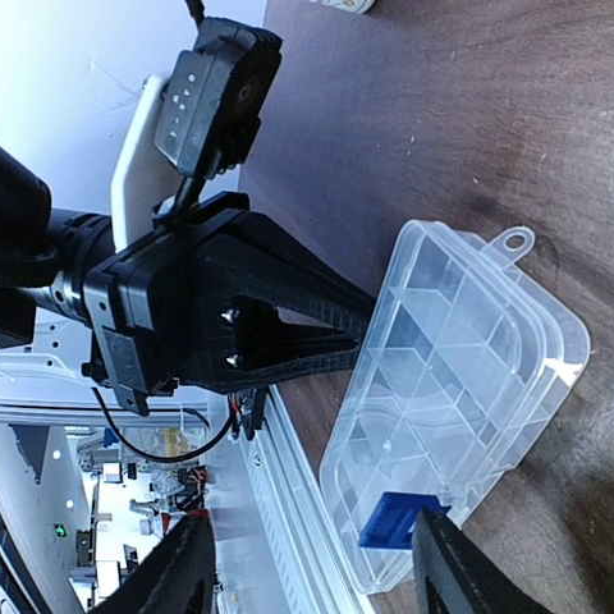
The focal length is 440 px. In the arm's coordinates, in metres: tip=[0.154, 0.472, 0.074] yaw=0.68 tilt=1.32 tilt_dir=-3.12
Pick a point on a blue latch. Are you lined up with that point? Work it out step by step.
Blue latch: at (389, 530)
Spot straight below the gripper: (500, 501)
Offset right in the picture ≈ -0.007 m
Offset up in the picture ≈ -0.004 m
Picture right, in the arm's axes = (cos(yaw), sin(yaw)) = (cos(0.68), sin(0.68)) = (0.778, 0.629)
Picture up, in the arm's axes = (-sin(yaw), cos(yaw)) = (-0.629, 0.778)
Move = offset right * picture right + offset up * picture up = -0.007 * (0.778, 0.629) + (-0.004) * (-0.629, 0.778) = (-0.003, -0.008) m
Target = tip + move = (0.154, 0.472) + (-0.003, -0.008) = (0.151, 0.464) m
Distance to move = sqrt((-0.003)^2 + (-0.008)^2) = 0.009 m
Lined up (within 0.02 m)? 0.009 < 0.02, so yes
